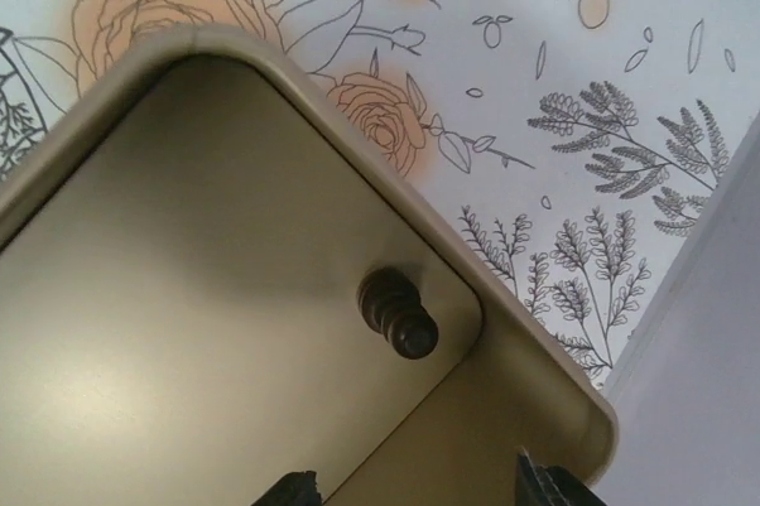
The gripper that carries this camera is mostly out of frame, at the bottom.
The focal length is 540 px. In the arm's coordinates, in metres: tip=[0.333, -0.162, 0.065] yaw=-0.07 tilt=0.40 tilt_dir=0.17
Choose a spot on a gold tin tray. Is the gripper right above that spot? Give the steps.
Gold tin tray: at (135, 360)
Spot straight below the gripper: (352, 371)
Gap right in the picture ~ -0.050 m
Gap up in the picture ~ 0.013 m
Picture right, in the arm's axes = (cos(yaw), sin(yaw)) = (cos(-0.07), sin(-0.07)) = (0.998, -0.070)
Picture up, in the arm's axes = (-sin(yaw), cos(yaw)) = (0.070, 0.998)
Move = gap right * picture right + gap up * picture up = -0.050 * (0.998, -0.070) + 0.013 * (0.070, 0.998) = (-0.049, 0.016) m
Goal = tip + move = (0.333, -0.162) + (-0.049, 0.016) = (0.284, -0.146) m
Distance to move = sqrt((-0.049)**2 + 0.016**2) = 0.052 m
Lined up (within 0.02 m)? 0.052 >= 0.02, so no
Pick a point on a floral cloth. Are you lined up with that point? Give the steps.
Floral cloth: at (556, 112)
Spot straight below the gripper: (352, 371)
Gap right in the picture ~ 0.059 m
Gap up in the picture ~ 0.063 m
Picture right, in the arm's axes = (cos(yaw), sin(yaw)) = (cos(-0.07), sin(-0.07)) = (0.998, -0.070)
Picture up, in the arm's axes = (-sin(yaw), cos(yaw)) = (0.070, 0.998)
Move = gap right * picture right + gap up * picture up = 0.059 * (0.998, -0.070) + 0.063 * (0.070, 0.998) = (0.063, 0.059) m
Goal = tip + move = (0.333, -0.162) + (0.063, 0.059) = (0.396, -0.103) m
Distance to move = sqrt(0.063**2 + 0.059**2) = 0.086 m
Lined up (within 0.02 m)? 0.086 >= 0.02, so no
